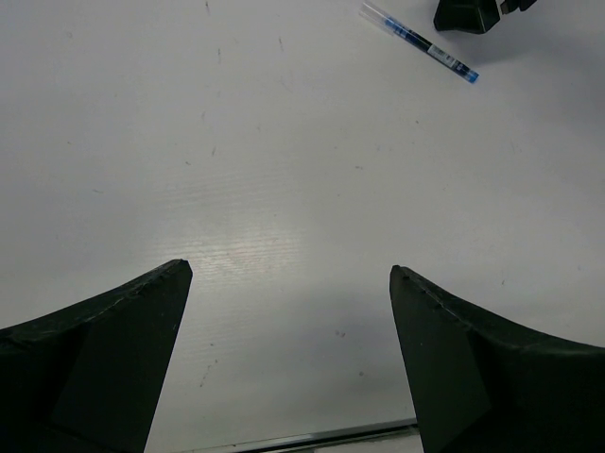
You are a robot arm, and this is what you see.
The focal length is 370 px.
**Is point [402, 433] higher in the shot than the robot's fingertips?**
No

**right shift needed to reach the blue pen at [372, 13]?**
Yes

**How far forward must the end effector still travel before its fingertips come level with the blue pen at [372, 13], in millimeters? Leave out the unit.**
339

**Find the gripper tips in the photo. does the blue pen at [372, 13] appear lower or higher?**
Higher

